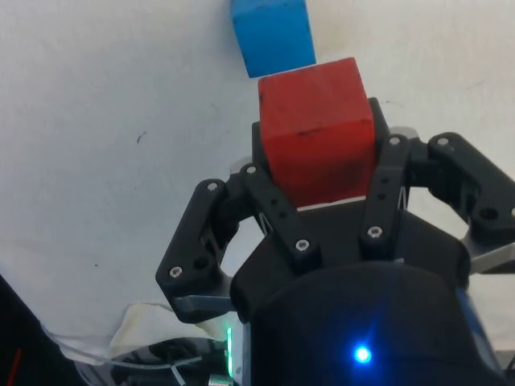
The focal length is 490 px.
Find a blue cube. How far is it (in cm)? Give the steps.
Location: (272, 35)
Endpoints: (237, 40), (309, 26)
Size in the image = √((309 - 237)² + (40 - 26)²) = 73 px
Physical size ≈ 4.9 cm
Depth = focal length × physical size / size in the image = 490 × 4.9 / 73 = 32.9 cm
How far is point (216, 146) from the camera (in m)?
0.464
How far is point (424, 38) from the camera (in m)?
0.391
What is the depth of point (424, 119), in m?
0.448
